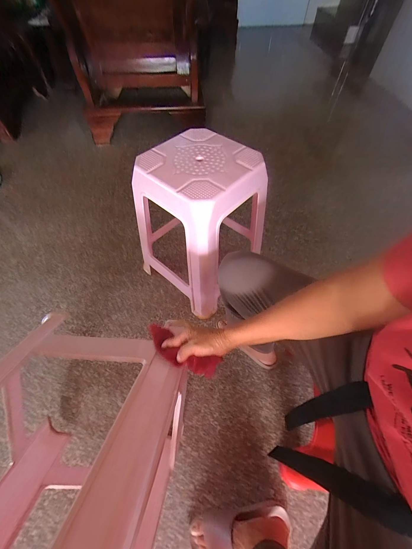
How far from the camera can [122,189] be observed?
1245 millimetres

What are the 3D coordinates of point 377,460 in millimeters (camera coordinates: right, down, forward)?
(213, 230, 285)

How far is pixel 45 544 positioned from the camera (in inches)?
21.42

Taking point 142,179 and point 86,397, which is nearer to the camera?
point 142,179

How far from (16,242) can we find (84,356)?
0.926m

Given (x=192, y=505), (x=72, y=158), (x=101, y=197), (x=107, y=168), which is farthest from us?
(x=72, y=158)

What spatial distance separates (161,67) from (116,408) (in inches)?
66.03

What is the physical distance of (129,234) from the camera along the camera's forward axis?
3.562ft

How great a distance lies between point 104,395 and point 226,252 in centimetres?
71.4

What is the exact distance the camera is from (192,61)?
1200 mm

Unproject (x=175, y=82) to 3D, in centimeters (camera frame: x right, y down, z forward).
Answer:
(-18.4, -117.5, 140.5)

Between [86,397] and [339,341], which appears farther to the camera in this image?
[86,397]

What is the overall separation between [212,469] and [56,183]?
59.08 inches

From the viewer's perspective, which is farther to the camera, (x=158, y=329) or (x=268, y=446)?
(x=268, y=446)

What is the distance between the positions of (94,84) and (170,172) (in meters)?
1.193

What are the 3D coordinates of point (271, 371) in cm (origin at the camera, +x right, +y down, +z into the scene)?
(21.5, 31.7, 75.0)

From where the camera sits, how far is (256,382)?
736 millimetres

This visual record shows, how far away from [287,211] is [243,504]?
1.106 meters

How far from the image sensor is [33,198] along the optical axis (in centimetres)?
120.3

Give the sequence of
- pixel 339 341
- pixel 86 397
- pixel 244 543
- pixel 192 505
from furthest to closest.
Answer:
pixel 86 397
pixel 192 505
pixel 244 543
pixel 339 341

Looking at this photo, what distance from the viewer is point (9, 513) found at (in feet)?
1.425

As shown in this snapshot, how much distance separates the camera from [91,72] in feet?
4.282

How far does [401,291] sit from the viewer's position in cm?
22.5
